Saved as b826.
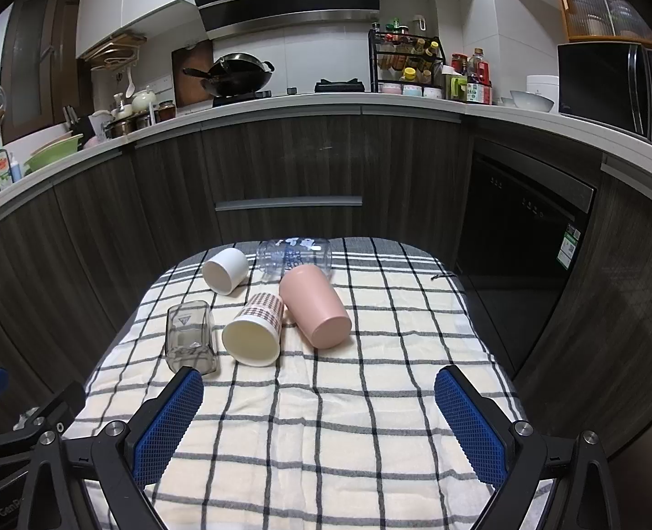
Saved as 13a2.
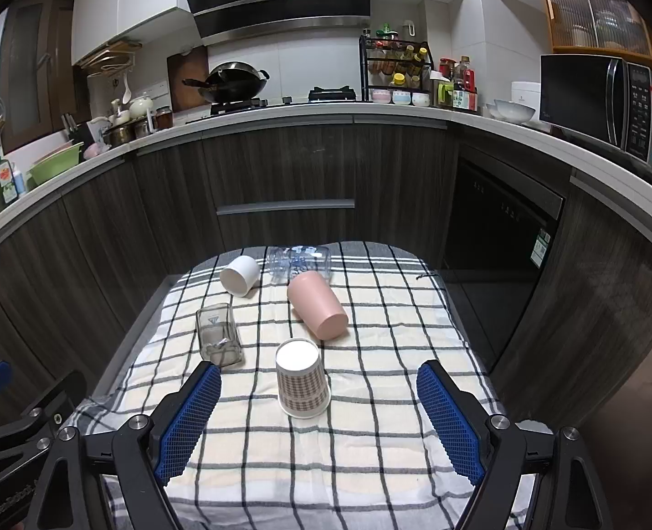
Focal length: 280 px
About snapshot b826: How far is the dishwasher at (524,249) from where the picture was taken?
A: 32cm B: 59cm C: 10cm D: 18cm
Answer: B: 59cm
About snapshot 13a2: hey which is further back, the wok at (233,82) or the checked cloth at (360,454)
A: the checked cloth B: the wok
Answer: B: the wok
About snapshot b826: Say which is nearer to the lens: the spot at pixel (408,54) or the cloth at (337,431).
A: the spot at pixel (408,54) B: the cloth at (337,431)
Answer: B: the cloth at (337,431)
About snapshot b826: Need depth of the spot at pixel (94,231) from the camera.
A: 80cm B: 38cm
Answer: A: 80cm
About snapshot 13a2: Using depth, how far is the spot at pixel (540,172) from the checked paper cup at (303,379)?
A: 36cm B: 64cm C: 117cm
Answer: B: 64cm
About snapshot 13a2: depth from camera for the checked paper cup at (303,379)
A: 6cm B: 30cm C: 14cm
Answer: B: 30cm
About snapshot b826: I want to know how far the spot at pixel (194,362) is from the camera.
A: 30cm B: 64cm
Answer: A: 30cm
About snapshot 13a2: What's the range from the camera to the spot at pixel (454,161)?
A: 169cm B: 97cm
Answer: B: 97cm
